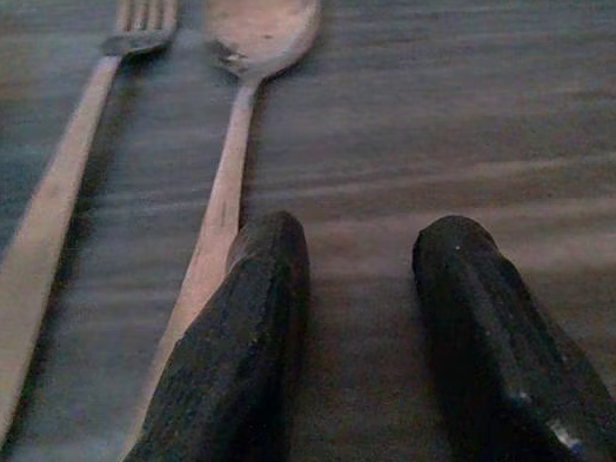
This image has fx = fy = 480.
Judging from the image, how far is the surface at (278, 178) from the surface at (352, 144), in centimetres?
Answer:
2.3
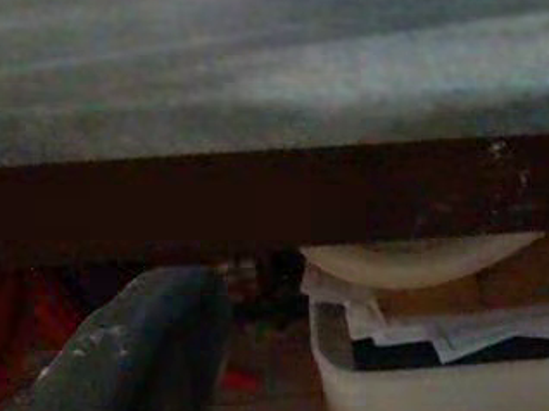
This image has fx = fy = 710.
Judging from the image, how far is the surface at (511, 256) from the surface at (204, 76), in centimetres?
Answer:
54.2
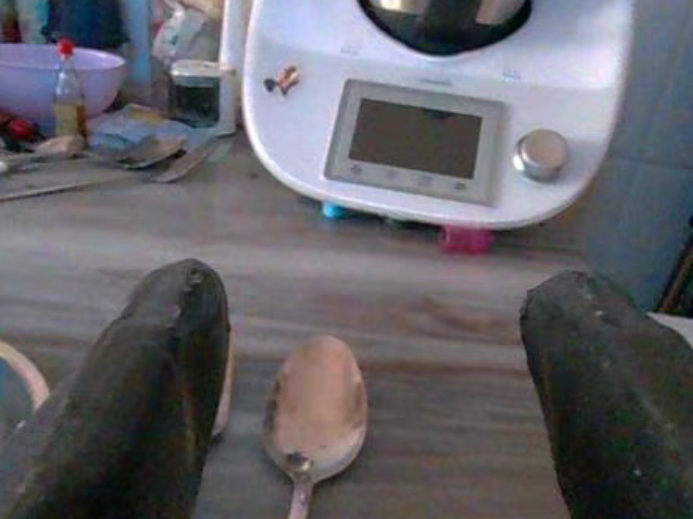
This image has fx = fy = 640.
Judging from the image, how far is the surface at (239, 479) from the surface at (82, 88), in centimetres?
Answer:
44.9
